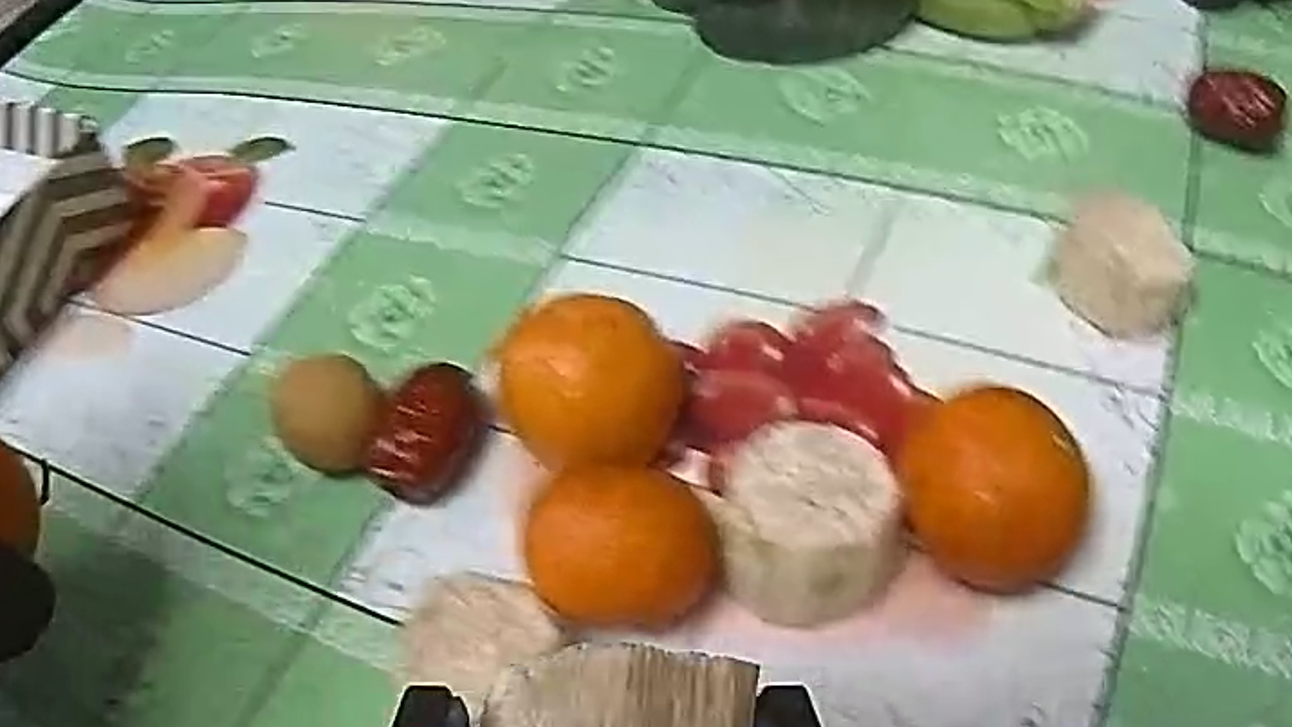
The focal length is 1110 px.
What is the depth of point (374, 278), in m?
0.260
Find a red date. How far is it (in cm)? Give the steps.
Pixel: (433, 424)
Endpoints: (394, 494), (463, 370)
Size in the image = √((463 - 394)² + (494 - 370)²) = 142 px
Actual size ≈ 2.8 cm
Depth = focal length × actual size / size in the image = 1110 × 2.8 / 142 = 21.9 cm
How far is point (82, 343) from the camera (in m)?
0.266
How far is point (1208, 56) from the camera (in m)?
0.268
